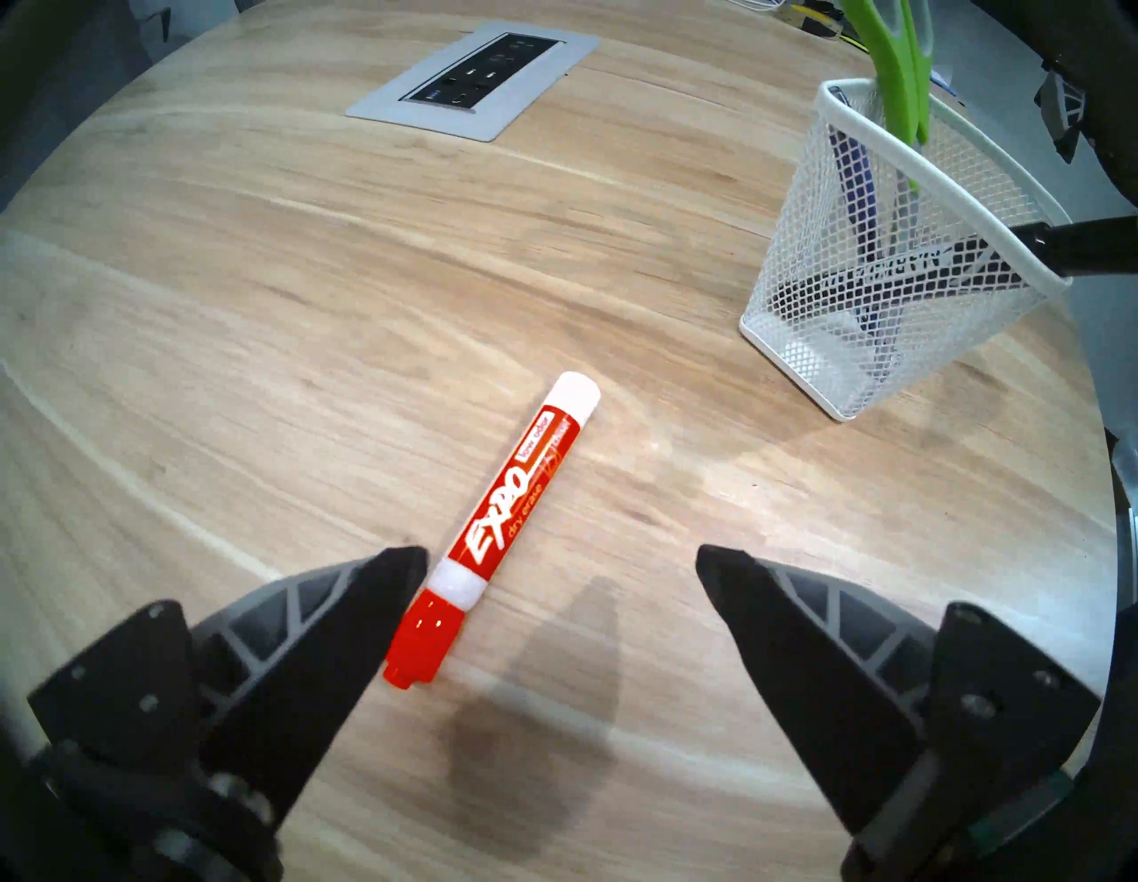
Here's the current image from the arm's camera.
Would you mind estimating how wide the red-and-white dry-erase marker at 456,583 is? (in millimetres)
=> 17 millimetres.
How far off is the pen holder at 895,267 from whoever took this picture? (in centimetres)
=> 12.5 centimetres.
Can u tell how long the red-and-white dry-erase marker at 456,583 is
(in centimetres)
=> 12.4 centimetres.
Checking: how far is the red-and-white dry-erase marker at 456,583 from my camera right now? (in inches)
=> 5.3 inches.
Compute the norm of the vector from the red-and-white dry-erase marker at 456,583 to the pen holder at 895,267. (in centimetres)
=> 17.4 centimetres.
